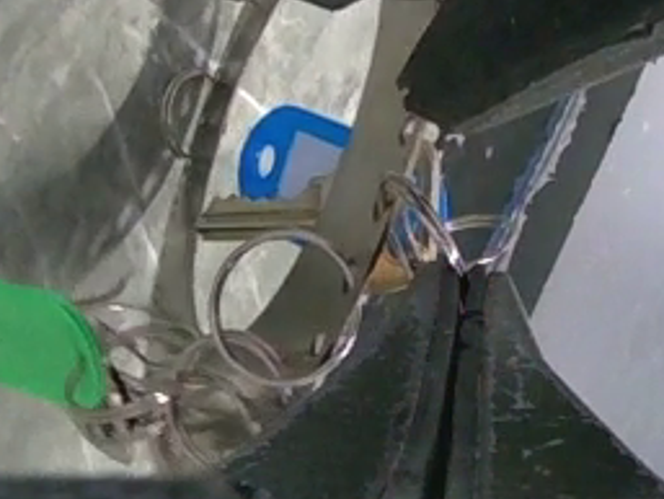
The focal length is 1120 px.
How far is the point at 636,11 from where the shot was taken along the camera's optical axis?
13.3 centimetres

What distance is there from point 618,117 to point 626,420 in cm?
19.9

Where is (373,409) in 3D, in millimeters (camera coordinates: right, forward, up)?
(4, 96, -13)

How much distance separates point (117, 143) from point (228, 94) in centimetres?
3.2

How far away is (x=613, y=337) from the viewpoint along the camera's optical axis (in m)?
0.563

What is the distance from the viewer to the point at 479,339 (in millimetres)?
112

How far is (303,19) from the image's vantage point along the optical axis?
309mm

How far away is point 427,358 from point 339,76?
0.229 meters

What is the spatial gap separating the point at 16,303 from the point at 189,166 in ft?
0.224

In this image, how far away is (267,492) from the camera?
3.14 inches

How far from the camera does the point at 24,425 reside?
27.3 centimetres

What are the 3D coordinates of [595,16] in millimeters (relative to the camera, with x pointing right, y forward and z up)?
(33, 136, 29)

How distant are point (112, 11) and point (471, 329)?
6.53 inches

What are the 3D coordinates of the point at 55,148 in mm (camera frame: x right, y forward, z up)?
(-59, 256, 23)

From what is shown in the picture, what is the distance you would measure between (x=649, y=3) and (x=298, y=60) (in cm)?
18.8

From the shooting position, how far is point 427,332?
11.5 cm

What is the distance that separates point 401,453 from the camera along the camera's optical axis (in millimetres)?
87

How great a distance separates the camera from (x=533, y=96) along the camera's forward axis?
14.1 cm
